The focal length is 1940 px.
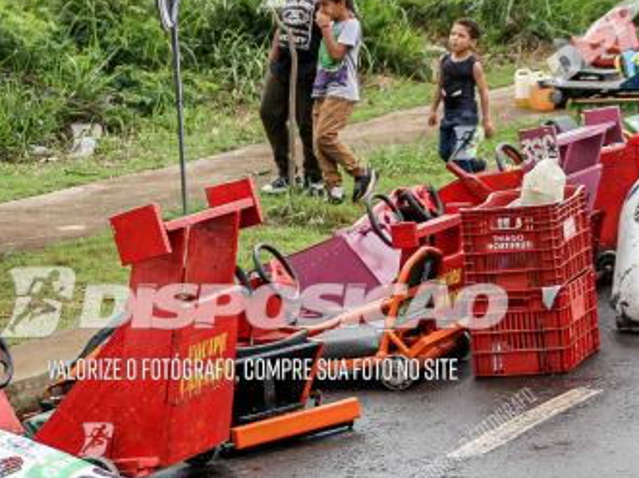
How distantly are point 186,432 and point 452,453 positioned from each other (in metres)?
1.41

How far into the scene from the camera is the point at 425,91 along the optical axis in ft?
79.1

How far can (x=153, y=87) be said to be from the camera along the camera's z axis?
2210 centimetres

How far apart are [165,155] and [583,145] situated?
715 centimetres

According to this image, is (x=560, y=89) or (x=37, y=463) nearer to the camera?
(x=37, y=463)

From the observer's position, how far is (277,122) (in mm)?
16978

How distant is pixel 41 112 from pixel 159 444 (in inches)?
476

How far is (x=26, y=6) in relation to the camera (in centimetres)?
2313

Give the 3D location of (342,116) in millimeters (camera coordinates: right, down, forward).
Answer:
(190, -1007, 16083)

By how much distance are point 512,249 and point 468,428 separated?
4.61 feet

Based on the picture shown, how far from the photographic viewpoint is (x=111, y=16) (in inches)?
913

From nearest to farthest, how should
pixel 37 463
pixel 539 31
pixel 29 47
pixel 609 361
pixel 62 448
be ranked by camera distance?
pixel 37 463
pixel 62 448
pixel 609 361
pixel 29 47
pixel 539 31

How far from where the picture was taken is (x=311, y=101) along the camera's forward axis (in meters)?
16.6

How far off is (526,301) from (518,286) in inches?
3.9

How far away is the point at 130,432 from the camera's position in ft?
29.6

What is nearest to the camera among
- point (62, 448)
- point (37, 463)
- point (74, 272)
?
point (37, 463)

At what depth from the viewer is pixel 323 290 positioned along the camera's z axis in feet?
38.7

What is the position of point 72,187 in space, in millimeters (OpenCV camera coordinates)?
(-2351, -486, 18487)

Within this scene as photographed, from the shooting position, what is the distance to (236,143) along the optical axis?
20864 millimetres

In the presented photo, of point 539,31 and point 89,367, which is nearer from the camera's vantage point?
point 89,367

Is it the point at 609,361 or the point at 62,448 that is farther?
the point at 609,361

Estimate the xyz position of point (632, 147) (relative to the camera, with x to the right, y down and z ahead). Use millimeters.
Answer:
(2196, -641, 13761)

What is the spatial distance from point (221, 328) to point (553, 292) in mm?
2604
